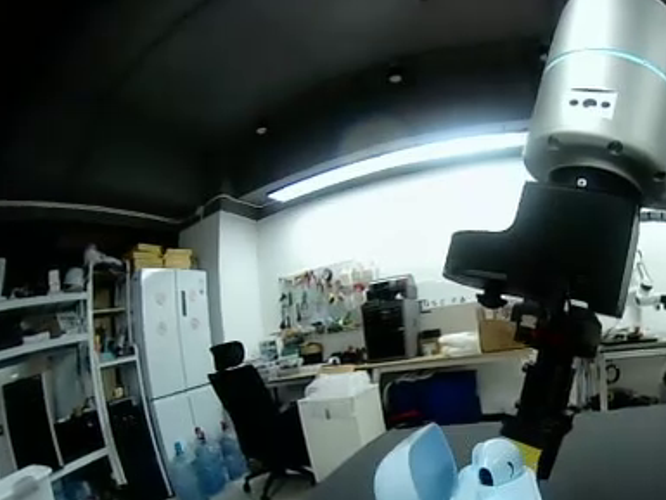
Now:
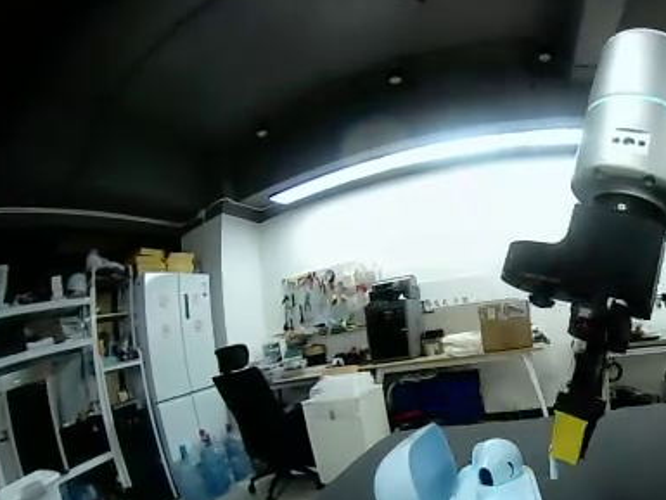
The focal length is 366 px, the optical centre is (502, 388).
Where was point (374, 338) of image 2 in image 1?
[371, 337]
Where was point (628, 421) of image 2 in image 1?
[626, 421]
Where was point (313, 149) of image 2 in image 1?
[313, 147]
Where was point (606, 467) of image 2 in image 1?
[605, 468]
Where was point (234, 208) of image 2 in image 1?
[232, 205]
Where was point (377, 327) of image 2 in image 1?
[374, 327]
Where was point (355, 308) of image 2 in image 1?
[352, 307]
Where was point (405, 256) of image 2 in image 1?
[402, 255]
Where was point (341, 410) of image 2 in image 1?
[337, 410]
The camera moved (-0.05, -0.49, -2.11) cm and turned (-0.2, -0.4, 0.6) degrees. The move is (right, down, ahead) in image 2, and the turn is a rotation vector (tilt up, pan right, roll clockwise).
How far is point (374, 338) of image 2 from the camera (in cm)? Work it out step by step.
Match in image 1: (371, 337)
Lens distortion: too large to triangulate
Depth by eye ≈ 271.2 cm
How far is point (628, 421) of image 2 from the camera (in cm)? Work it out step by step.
Match in image 1: (626, 421)
Lens distortion: small
With the camera's turn undone = (626, 421) rotated by (0.2, 0.4, -0.6) degrees = (629, 418)
Disparity in y = 418 - 421 = -3 px, too small to triangulate
Depth by eye ≈ 63.8 cm
